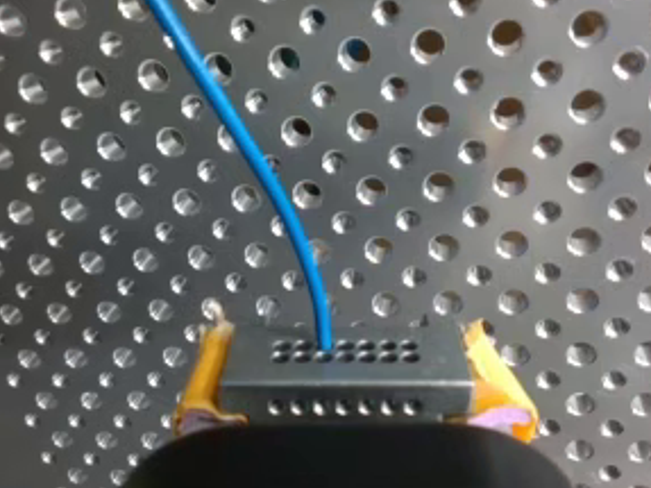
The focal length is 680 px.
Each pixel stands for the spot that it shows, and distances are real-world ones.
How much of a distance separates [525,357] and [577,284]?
3.2cm

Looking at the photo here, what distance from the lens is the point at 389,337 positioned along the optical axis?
0.403ft

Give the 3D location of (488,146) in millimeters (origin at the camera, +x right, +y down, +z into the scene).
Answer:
(46, -27, 193)

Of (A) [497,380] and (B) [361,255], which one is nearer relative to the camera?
(A) [497,380]

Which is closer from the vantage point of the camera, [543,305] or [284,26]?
[284,26]

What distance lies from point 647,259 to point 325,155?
0.099 metres

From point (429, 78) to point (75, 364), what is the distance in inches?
6.73

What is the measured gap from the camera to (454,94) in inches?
7.39

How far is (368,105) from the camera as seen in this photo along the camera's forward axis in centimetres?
19.4

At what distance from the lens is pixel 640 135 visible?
0.184 m

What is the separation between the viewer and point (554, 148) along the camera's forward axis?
19.2 centimetres

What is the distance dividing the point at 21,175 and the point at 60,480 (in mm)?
141

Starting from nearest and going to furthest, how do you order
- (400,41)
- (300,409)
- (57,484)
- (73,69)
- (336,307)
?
(300,409) < (400,41) < (73,69) < (336,307) < (57,484)

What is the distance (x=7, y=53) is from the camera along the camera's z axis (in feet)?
0.682

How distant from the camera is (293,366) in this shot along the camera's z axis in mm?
115

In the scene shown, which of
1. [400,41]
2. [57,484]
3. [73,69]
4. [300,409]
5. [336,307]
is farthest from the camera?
[57,484]

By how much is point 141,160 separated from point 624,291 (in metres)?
0.153

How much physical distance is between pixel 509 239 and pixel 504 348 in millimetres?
39

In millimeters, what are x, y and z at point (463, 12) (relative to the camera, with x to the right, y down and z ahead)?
(36, -60, 178)

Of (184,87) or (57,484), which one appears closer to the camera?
(184,87)

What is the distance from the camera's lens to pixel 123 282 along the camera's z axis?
0.240 m

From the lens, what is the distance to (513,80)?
0.183 m

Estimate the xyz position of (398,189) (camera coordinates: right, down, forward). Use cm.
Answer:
(2.2, -1.6, 20.4)
